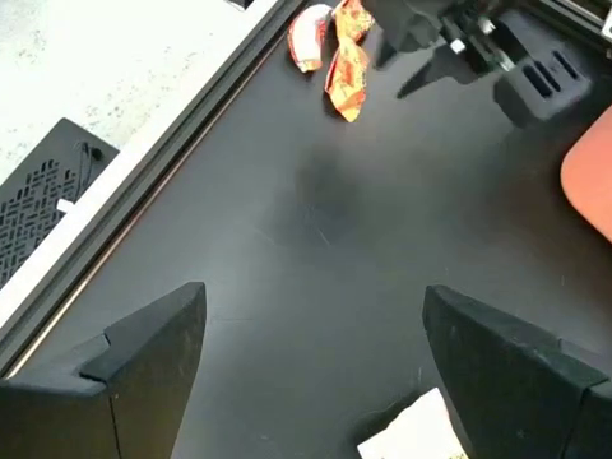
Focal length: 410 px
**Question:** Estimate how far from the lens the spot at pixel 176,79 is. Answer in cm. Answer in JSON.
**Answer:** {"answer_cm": 129.2}

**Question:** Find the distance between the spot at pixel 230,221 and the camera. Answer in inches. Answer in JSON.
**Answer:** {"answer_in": 13.8}

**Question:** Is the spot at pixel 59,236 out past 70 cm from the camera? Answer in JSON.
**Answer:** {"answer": false}

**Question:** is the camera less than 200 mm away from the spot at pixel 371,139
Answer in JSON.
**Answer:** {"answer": false}

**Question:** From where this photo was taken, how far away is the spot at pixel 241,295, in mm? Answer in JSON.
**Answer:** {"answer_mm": 335}

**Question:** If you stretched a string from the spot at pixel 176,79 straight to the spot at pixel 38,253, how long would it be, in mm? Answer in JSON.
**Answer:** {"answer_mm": 1125}

